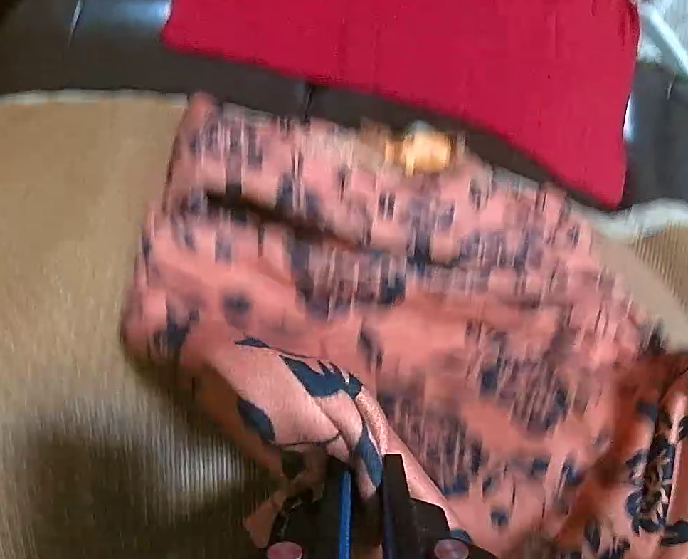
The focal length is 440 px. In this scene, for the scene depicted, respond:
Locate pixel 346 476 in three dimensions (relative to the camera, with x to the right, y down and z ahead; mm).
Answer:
(1, 52, 108)

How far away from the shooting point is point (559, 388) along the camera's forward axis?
0.265 m

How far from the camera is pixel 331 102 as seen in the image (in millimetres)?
564

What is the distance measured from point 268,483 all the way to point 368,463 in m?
0.079

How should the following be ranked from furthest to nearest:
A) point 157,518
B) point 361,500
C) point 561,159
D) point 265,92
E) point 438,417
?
point 561,159
point 265,92
point 438,417
point 157,518
point 361,500

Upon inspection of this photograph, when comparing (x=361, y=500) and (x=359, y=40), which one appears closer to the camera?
(x=361, y=500)

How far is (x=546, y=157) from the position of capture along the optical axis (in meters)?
0.684

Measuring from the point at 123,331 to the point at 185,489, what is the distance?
8.1 centimetres

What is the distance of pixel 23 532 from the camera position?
4.41 inches

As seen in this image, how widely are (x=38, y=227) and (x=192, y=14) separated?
388 millimetres

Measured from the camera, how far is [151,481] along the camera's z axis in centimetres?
15.0

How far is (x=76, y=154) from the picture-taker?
29.6cm

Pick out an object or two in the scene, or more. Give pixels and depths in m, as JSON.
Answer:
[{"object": "red cushion", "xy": [403, 8], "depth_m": 0.547}]

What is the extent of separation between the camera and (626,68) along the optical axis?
0.712 meters

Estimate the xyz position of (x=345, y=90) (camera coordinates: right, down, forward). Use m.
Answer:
(0.000, -0.262, 0.561)

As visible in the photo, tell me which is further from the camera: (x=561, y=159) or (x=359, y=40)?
(x=561, y=159)

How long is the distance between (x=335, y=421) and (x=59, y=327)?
15.5 cm

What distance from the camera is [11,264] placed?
0.196 meters
